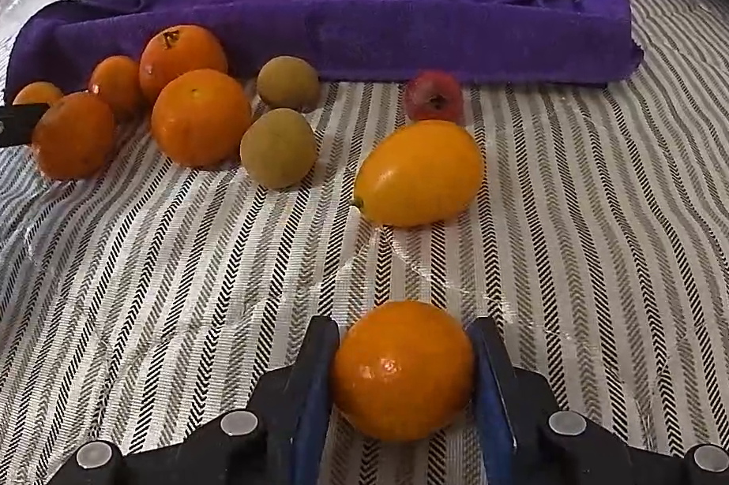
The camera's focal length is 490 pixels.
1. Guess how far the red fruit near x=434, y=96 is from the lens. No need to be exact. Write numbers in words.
One hundred eighty millimetres.
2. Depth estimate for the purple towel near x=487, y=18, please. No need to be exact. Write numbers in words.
One hundred ninety-one millimetres.
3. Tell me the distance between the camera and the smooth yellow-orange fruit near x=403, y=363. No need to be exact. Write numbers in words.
Ninety-five millimetres.
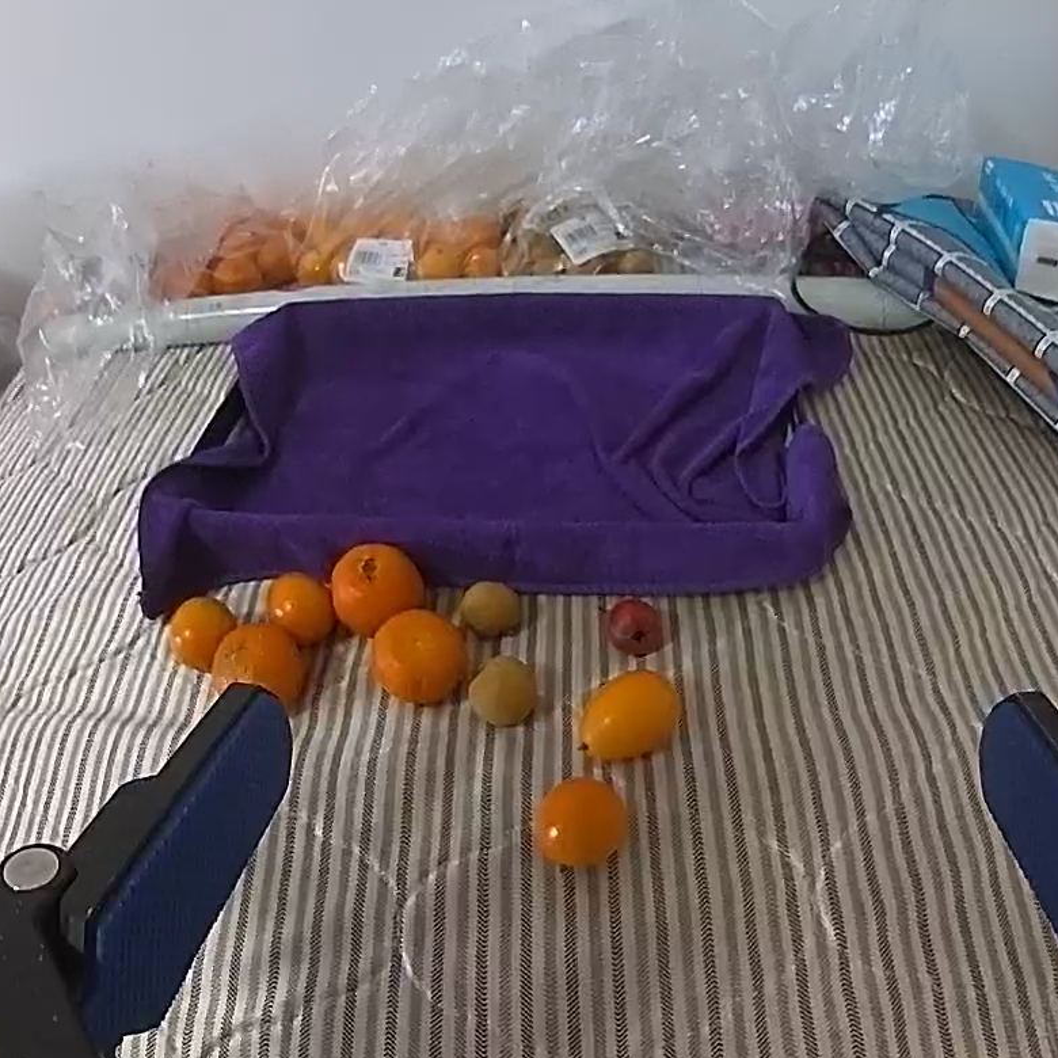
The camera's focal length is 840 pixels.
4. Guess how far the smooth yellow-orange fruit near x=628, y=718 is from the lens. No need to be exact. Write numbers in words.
Three hundred six millimetres.
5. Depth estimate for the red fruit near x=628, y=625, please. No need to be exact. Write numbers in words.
Three hundred forty-seven millimetres.
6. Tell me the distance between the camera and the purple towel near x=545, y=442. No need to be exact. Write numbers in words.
Four hundred sixty millimetres.
